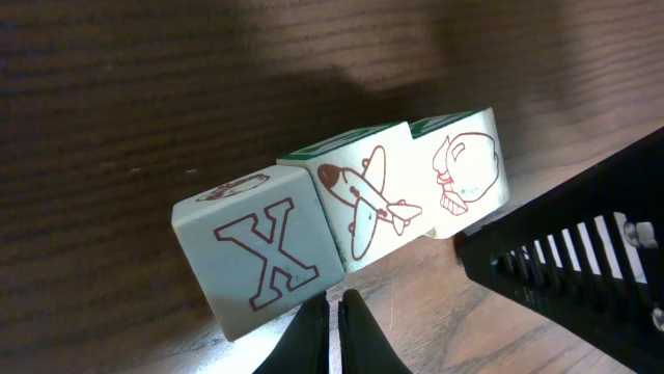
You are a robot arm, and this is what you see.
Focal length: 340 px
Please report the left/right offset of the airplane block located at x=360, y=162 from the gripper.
0.7 centimetres right
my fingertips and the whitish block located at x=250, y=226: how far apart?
around 3.7 centimetres
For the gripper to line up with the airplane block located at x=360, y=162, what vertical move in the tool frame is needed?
4.1 centimetres up
